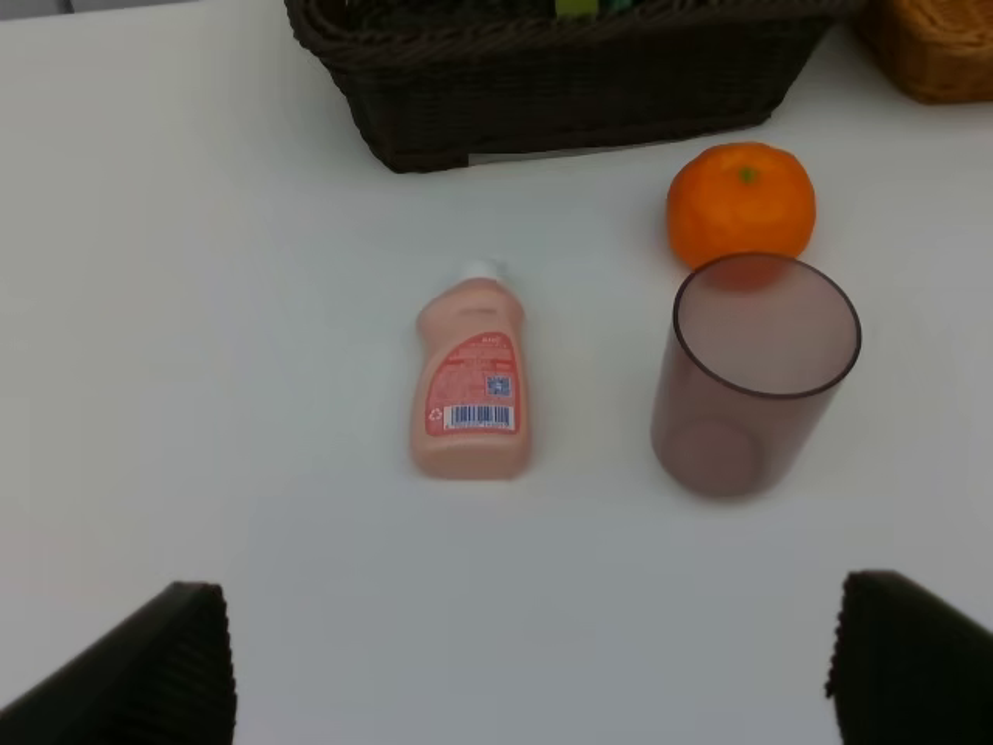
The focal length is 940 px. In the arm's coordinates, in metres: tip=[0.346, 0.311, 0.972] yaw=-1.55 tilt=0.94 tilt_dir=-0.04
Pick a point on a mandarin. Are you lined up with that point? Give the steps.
Mandarin: at (740, 204)
Where the gripper would land if lowered vertically: below the picture
Gap right in the picture ≈ 0.133 m
Gap up in the picture ≈ 0.271 m
Picture right, in the arm's axes = (cos(yaw), sin(yaw)) = (cos(-1.55), sin(-1.55)) = (0.021, -1.000)
Picture up, in the arm's axes = (-sin(yaw), cos(yaw)) = (1.000, 0.021)
Move = gap right × picture right + gap up × picture up = 0.133 × (0.021, -1.000) + 0.271 × (1.000, 0.021) = (0.274, -0.127) m
New position = tip + move = (0.346, 0.311) + (0.274, -0.127) = (0.620, 0.184) m
Length of the move = √(0.274² + (-0.127)²) = 0.302 m
Lined up (within 0.02 m)? 0.302 ≥ 0.02, so no
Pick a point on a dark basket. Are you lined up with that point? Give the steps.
Dark basket: at (543, 93)
Where the gripper would land if lowered vertically: below the picture
Gap right in the picture ≈ 0.039 m
Gap up in the picture ≈ 0.349 m
Picture right, in the arm's axes = (cos(yaw), sin(yaw)) = (cos(-1.55), sin(-1.55)) = (0.021, -1.000)
Picture up, in the arm's axes = (-sin(yaw), cos(yaw)) = (1.000, 0.021)
Move = gap right × picture right + gap up × picture up = 0.039 × (0.021, -1.000) + 0.349 × (1.000, 0.021) = (0.350, -0.032) m
New position = tip + move = (0.346, 0.311) + (0.350, -0.032) = (0.696, 0.279) m
Length of the move = √(0.350² + (-0.032)²) = 0.351 m
Lined up (within 0.02 m)? 0.351 ≥ 0.02, so no
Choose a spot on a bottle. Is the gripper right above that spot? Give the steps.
Bottle: at (469, 396)
Where the gripper would land if lowered vertically: below the picture
Gap right in the picture ≈ 0.003 m
Gap up in the picture ≈ 0.171 m
Picture right, in the arm's axes = (cos(yaw), sin(yaw)) = (cos(-1.55), sin(-1.55)) = (0.021, -1.000)
Picture up, in the arm's axes = (-sin(yaw), cos(yaw)) = (1.000, 0.021)
Move = gap right × picture right + gap up × picture up = 0.003 × (0.021, -1.000) + 0.171 × (1.000, 0.021) = (0.171, 0.001) m
New position = tip + move = (0.346, 0.311) + (0.171, 0.001) = (0.517, 0.312) m
Length of the move = √(0.171² + 0.001²) = 0.171 m
Lined up (within 0.02 m)? 0.171 ≥ 0.02, so no
